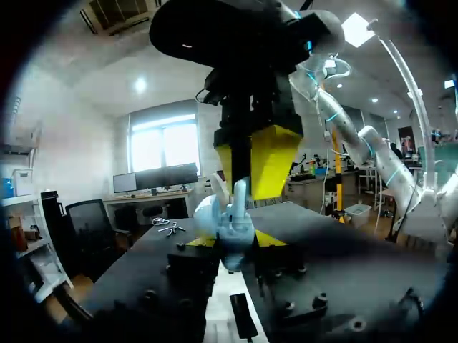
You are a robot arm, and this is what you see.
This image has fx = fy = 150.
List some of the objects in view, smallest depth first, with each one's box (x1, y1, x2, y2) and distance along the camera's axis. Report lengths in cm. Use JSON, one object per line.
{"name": "small white tripod", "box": [158, 222, 186, 237], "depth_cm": 52.3}
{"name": "white storage box", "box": [344, 204, 371, 228], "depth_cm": 120.9}
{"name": "black office chair", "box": [142, 205, 163, 219], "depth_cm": 173.9}
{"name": "white desk", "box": [103, 189, 195, 227], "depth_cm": 207.0}
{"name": "black computer monitor", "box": [113, 173, 137, 193], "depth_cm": 222.0}
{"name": "black computer monitor", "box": [135, 168, 167, 190], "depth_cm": 228.0}
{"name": "black computer monitor", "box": [164, 163, 198, 186], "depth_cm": 236.4}

